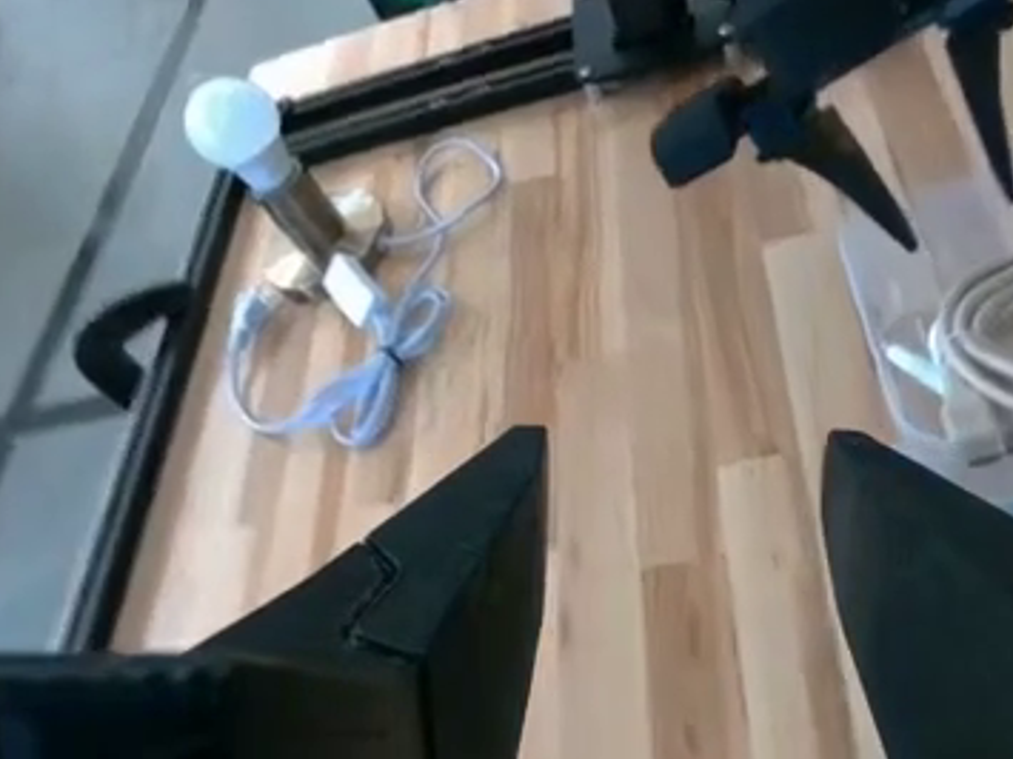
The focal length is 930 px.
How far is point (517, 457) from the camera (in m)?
0.097
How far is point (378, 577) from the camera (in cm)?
6.9
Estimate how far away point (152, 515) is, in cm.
58.8
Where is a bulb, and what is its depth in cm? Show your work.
Position in the image: (229, 121)
Edges: (218, 168), (266, 93)
Apparent span = √((266 - 218)² + (168 - 93)²) = 89 px
Real span ≈ 5.8 cm
Depth = focal length × real span / apparent span = 930 × 5.8 / 89 = 60.6 cm
